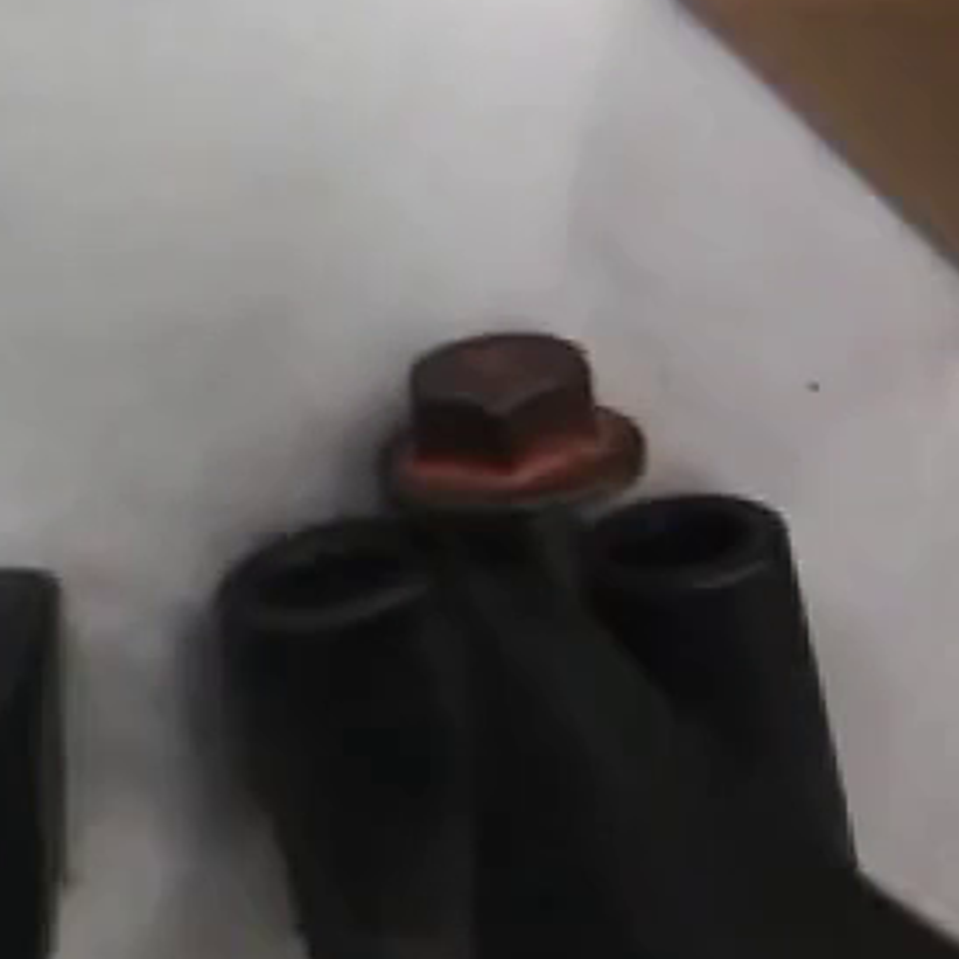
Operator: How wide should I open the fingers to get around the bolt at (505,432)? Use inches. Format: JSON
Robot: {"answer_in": 0.7}
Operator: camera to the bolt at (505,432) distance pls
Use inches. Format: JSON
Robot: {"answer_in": 5.1}
